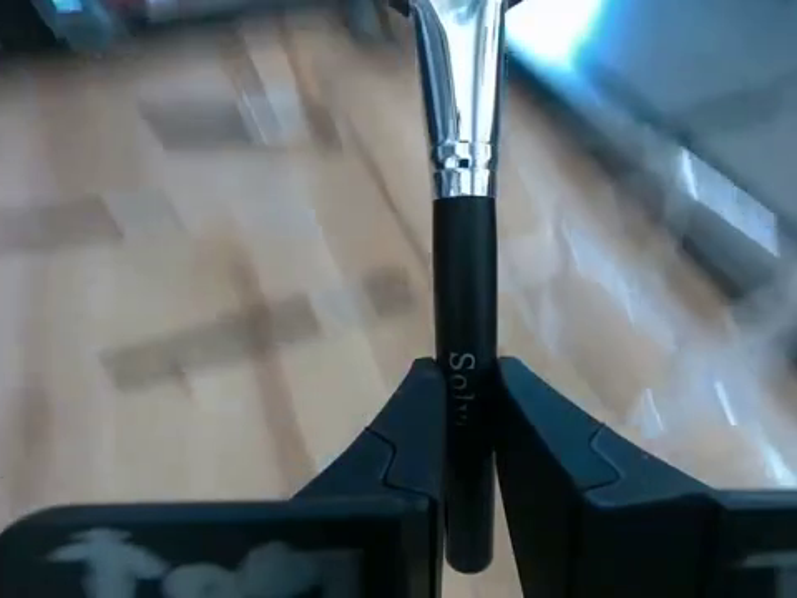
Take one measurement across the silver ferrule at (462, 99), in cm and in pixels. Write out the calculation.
Real size ≈ 1.3 cm
Edge pixels: (424, 99), (498, 99)
Size in pixels = 498 - 424 = 74 px
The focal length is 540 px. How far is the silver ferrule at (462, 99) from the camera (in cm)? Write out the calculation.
Distance from the camera = focal length · real size / size in pixels = 540 · 1.3 / 74 = 9.5 cm
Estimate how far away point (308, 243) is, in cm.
34.3
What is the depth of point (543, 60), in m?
0.514
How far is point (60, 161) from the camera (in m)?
0.416
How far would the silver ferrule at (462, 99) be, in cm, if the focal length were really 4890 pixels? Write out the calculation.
Distance from the camera = focal length · real size / size in pixels = 4890 · 1.3 / 74 = 85.9 cm
